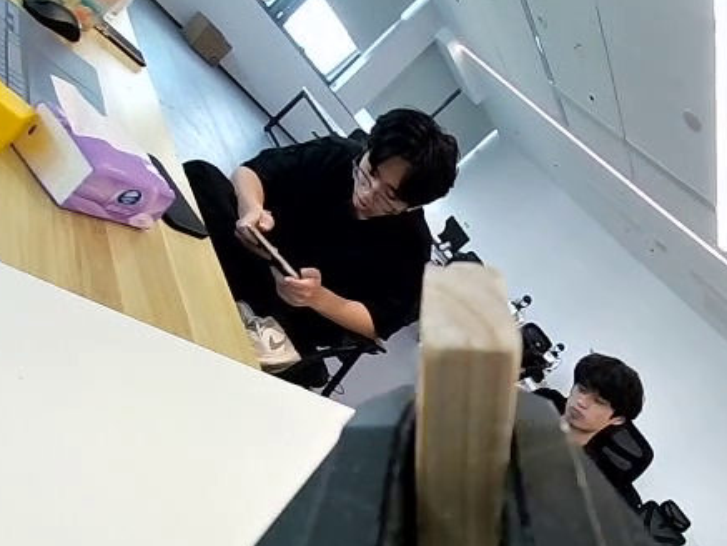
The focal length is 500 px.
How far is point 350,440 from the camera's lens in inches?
2.80

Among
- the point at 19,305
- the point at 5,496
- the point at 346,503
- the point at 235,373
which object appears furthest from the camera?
the point at 235,373

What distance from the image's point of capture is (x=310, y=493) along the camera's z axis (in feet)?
0.207

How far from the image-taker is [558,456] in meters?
0.063

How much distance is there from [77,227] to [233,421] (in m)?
0.280

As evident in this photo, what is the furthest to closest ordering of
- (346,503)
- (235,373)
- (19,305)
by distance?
(235,373)
(19,305)
(346,503)

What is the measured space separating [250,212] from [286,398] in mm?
646

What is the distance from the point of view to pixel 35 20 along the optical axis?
3.174ft

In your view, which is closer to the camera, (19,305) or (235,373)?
(19,305)

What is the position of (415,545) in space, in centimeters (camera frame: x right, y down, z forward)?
(0.7, 3.9, 6.7)

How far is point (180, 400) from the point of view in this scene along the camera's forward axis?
1.569 ft

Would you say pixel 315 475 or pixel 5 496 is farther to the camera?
pixel 5 496

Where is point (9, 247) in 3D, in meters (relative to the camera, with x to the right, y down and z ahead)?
(-0.305, -0.017, 0.507)

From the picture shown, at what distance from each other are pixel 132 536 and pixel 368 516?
35.0 centimetres

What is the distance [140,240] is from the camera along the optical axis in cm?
69.9

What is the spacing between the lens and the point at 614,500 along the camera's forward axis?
0.183ft

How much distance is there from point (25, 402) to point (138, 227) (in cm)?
37.8

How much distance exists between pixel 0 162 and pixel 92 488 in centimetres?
39.7

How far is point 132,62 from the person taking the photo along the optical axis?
1.289 metres

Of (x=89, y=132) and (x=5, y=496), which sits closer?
(x=5, y=496)

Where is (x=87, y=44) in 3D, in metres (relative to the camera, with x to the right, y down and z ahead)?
(-0.505, -0.416, 1.123)

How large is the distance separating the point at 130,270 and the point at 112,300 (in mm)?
77

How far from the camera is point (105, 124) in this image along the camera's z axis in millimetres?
694
